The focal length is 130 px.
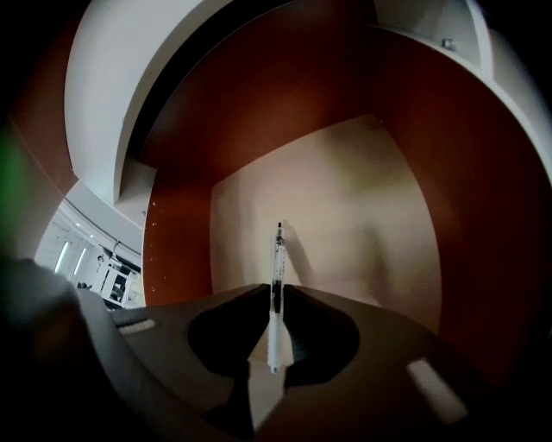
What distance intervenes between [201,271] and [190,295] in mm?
37

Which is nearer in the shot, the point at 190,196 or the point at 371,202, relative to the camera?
the point at 371,202

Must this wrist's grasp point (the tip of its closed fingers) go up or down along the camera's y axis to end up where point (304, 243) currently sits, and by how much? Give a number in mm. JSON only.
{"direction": "up", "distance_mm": 28}

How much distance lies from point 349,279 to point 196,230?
20.2 cm

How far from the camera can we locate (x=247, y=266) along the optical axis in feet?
0.500

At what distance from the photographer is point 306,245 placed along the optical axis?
4.99 inches

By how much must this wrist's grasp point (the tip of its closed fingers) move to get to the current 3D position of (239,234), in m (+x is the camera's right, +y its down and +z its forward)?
(-0.042, -0.033, 0.060)

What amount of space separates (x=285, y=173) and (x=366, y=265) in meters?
0.130

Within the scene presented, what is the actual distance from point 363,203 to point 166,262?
0.228 metres

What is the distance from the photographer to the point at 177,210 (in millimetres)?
153

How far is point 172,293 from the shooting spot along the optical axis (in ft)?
0.400

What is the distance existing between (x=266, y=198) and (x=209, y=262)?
12.9cm

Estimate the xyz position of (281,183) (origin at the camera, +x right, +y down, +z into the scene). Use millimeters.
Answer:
(6, -42, 150)

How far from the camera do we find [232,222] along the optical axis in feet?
0.573

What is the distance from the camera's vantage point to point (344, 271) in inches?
4.23

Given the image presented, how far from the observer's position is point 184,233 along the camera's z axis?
156 mm

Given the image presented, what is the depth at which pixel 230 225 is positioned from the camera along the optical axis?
0.175m

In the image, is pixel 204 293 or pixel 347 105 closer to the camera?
pixel 347 105

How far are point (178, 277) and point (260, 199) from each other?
0.146m

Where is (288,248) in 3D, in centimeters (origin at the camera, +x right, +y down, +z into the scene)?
(1.2, 3.0, 13.4)

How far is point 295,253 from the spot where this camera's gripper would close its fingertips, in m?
0.040

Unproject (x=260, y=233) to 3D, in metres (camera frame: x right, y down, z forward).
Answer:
(-0.019, 0.017, 0.152)

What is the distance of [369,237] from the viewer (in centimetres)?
10.3

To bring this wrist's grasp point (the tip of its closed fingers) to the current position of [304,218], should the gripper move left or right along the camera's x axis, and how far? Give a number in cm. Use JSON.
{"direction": "right", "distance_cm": 3.5}
